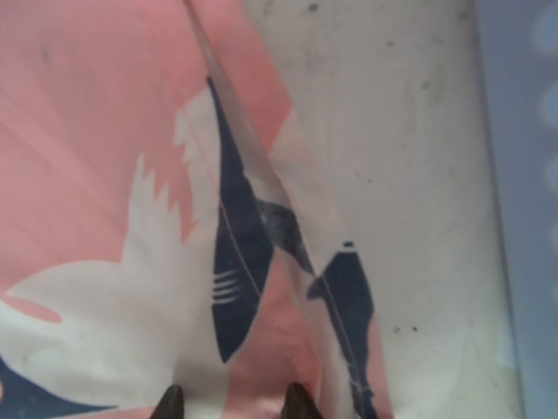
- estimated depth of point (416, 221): 9.8 centimeters
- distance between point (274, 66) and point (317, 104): 1.5 centimeters
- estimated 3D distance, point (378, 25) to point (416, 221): 5.3 centimeters
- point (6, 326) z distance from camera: 7.4 centimeters
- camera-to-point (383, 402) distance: 10.1 centimeters
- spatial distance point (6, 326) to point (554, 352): 15.1 centimeters
